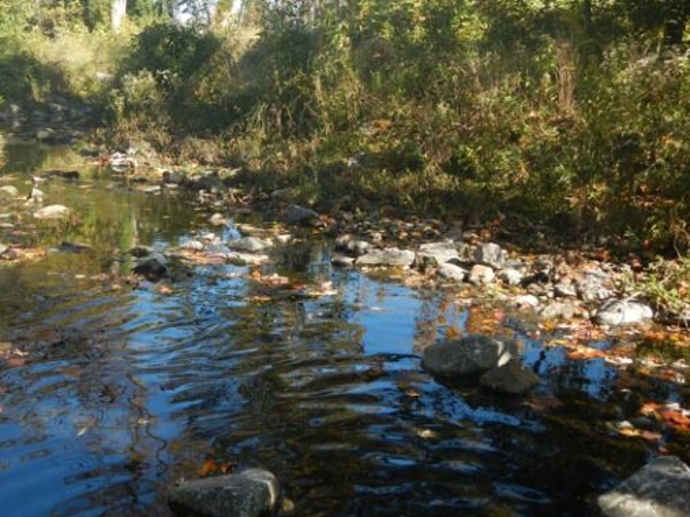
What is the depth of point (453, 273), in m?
8.84
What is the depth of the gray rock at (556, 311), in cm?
741.0
